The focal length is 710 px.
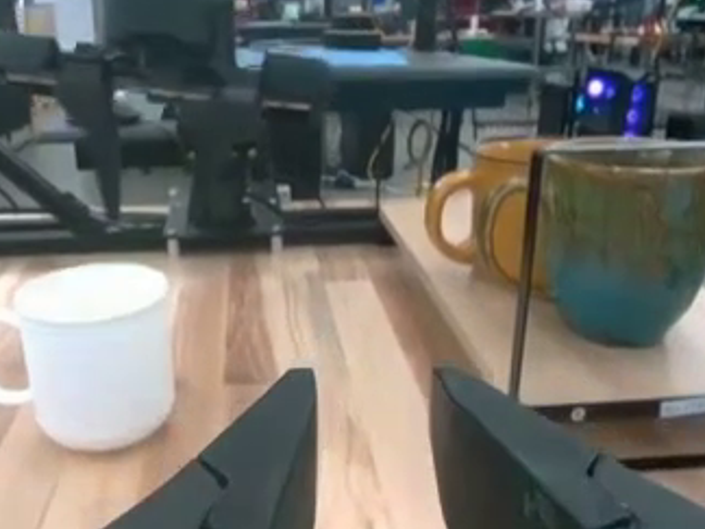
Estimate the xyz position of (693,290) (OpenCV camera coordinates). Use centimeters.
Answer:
(20.1, 1.6, 43.2)

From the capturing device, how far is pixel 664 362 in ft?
1.410

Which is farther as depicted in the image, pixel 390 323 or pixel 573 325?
pixel 390 323

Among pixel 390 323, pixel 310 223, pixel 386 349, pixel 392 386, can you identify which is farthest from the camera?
pixel 310 223

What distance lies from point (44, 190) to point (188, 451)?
16.66 inches

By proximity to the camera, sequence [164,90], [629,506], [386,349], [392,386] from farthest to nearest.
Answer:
[386,349] → [392,386] → [164,90] → [629,506]

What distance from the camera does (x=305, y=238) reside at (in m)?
0.772

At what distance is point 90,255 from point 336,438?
418mm

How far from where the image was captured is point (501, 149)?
0.540 meters

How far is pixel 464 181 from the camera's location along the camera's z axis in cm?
52.4

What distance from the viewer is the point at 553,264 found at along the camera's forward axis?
44.6 centimetres

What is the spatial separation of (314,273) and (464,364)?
0.711 feet

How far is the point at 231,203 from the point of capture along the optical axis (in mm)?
754

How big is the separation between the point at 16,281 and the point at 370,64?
2.287 feet

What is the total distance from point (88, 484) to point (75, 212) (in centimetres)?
42.0

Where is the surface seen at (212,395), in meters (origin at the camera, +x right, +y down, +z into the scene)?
(-0.095, 0.088, 0.469)

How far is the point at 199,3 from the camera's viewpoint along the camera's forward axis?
14.23 inches

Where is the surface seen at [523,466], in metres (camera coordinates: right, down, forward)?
(0.017, 0.020, 0.072)

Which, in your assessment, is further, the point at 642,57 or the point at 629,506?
the point at 642,57

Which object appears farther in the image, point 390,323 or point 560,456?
point 390,323

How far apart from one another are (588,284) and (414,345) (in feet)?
0.508

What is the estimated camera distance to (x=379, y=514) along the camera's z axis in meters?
0.364

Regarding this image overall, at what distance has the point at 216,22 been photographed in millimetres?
367
